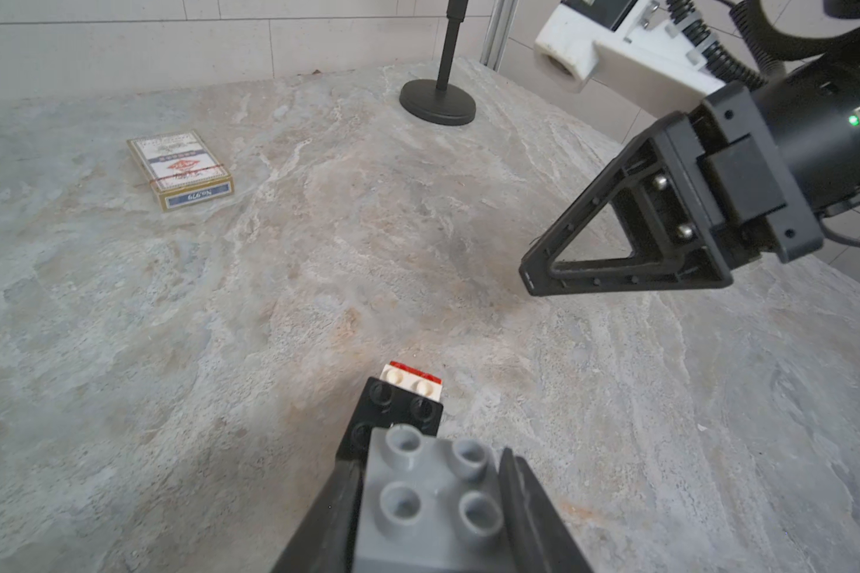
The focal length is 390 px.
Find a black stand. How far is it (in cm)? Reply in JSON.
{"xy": [435, 100], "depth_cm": 54.0}
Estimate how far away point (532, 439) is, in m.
0.241
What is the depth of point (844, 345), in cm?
37.0
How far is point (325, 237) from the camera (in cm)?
32.7
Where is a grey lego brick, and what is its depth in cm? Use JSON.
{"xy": [432, 533], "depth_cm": 7.2}
